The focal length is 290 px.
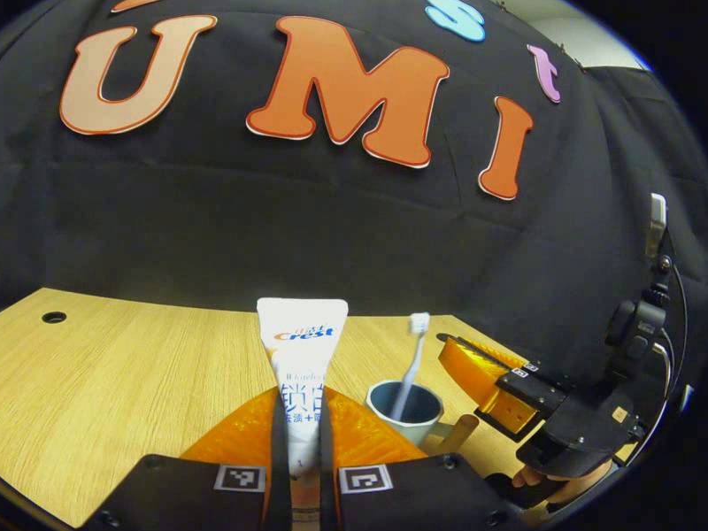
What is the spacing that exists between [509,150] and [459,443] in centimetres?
74.6

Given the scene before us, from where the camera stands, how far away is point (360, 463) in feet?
0.246

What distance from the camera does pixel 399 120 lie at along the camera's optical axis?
1.606 ft

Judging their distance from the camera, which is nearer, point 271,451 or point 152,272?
point 271,451

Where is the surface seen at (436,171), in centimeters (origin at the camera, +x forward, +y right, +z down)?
(57.6, 18.9, -23.1)

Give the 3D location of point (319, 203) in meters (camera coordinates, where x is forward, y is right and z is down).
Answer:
(0.513, -0.061, -0.132)

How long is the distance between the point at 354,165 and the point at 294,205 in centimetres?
14.3

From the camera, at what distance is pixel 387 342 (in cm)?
56.8

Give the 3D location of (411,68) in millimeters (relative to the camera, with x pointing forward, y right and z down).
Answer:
(443, 144, -454)

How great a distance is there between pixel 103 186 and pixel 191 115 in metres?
0.215

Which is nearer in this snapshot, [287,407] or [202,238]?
[287,407]

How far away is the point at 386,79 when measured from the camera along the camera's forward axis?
44.0 centimetres

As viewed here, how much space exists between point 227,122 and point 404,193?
0.376 m

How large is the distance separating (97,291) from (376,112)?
0.698m

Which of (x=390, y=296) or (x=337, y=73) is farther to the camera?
(x=390, y=296)

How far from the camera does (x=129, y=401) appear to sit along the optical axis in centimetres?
21.2

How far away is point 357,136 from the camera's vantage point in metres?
0.481

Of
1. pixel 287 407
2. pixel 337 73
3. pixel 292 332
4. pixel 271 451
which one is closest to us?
pixel 271 451

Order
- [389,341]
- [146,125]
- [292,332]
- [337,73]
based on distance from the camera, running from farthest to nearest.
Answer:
[389,341] > [337,73] > [146,125] > [292,332]

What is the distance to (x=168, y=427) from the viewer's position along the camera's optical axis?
0.668ft

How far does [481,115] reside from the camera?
554mm

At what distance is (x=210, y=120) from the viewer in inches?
14.52

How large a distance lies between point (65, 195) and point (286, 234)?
1.490ft
